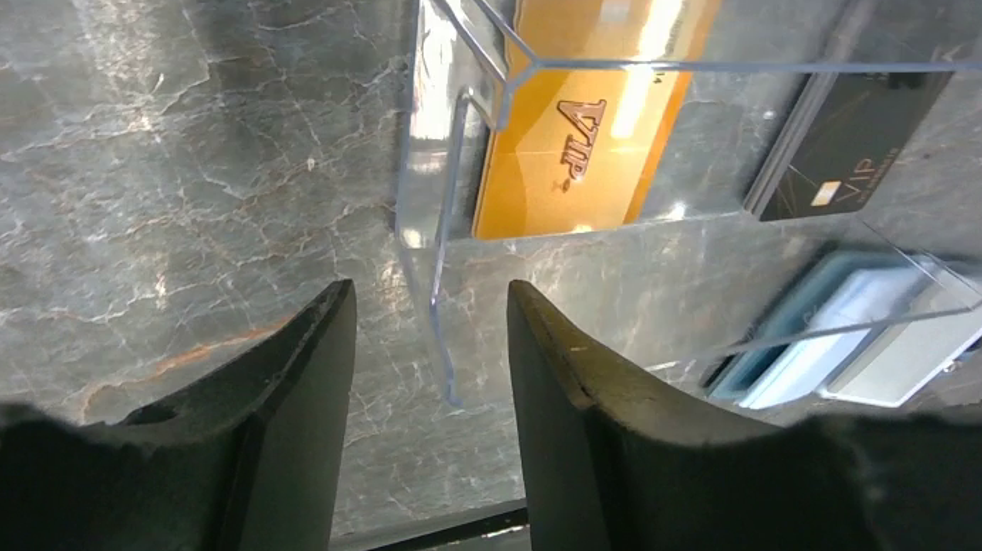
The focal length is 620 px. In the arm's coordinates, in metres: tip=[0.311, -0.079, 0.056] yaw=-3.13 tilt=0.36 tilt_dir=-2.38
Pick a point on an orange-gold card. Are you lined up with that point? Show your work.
Orange-gold card: pixel (577, 149)
Spot straight below the gripper: (388, 186)
Error right in the image ≈ 0.058 m
Error up in the image ≈ 0.007 m
Image right, in the arm's axes = (cos(yaw), sin(yaw)) = (cos(-3.13), sin(-3.13)) = (-1.000, -0.012)
Image up, in the arm's axes = (-sin(yaw), cos(yaw)) = (0.012, -1.000)
Move = error right × image right + error up × image up = 0.058 × (-1.000, -0.012) + 0.007 × (0.012, -1.000) = (-0.058, -0.008) m
New position = tip + move = (0.311, -0.079) + (-0.058, -0.008) = (0.253, -0.087) m
Length of the move = √((-0.058)² + (-0.008)²) = 0.059 m
Lined up (within 0.02 m)? 0.059 ≥ 0.02, so no
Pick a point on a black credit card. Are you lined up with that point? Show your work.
Black credit card: pixel (874, 108)
Spot straight below the gripper: (388, 186)
Error right in the image ≈ 0.173 m
Error up in the image ≈ 0.006 m
Image right, in the arm's axes = (cos(yaw), sin(yaw)) = (cos(-3.13), sin(-3.13)) = (-1.000, -0.012)
Image up, in the arm's axes = (-sin(yaw), cos(yaw)) = (0.012, -1.000)
Move = error right × image right + error up × image up = 0.173 × (-1.000, -0.012) + 0.006 × (0.012, -1.000) = (-0.173, -0.008) m
New position = tip + move = (0.311, -0.079) + (-0.173, -0.008) = (0.138, -0.087) m
Length of the move = √((-0.173)² + (-0.008)²) = 0.173 m
Lined up (within 0.02 m)? 0.173 ≥ 0.02, so no
